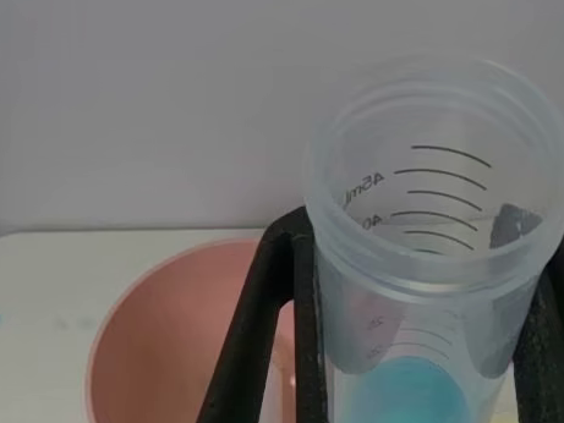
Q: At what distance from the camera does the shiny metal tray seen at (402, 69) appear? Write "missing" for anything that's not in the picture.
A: missing
